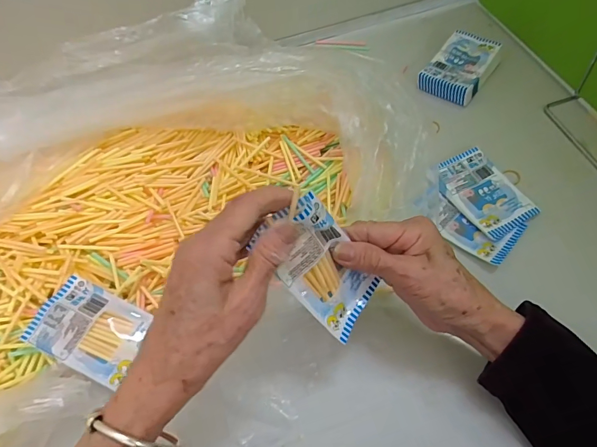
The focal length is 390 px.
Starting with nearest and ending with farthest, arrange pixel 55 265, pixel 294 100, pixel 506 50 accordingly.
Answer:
pixel 55 265, pixel 294 100, pixel 506 50

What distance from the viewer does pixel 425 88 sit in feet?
1.603

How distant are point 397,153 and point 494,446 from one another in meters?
0.263

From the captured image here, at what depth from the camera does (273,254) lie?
0.772 ft

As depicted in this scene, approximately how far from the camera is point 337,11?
588 millimetres

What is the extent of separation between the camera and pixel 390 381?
329mm

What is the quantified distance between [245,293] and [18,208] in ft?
1.022

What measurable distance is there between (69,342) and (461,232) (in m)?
0.374

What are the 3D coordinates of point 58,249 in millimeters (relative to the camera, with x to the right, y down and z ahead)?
(-227, 25, 395)

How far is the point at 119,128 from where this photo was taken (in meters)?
0.464

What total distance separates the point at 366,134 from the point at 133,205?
0.820 feet

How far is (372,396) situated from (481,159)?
0.280m

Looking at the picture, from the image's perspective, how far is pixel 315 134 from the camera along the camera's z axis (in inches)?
17.94

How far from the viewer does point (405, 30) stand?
0.564 meters

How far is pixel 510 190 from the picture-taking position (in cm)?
40.3

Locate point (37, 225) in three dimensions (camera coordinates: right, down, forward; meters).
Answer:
(-0.252, 0.002, 0.404)

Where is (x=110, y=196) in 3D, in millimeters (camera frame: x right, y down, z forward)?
(-194, -28, 426)

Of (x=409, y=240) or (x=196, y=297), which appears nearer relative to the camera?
(x=196, y=297)

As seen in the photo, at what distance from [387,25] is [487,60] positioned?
0.168 metres

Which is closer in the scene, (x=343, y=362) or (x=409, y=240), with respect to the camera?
(x=409, y=240)

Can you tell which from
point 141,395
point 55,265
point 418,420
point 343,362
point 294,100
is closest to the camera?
point 141,395

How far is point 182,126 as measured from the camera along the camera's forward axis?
473 mm

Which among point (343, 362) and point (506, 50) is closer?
point (343, 362)
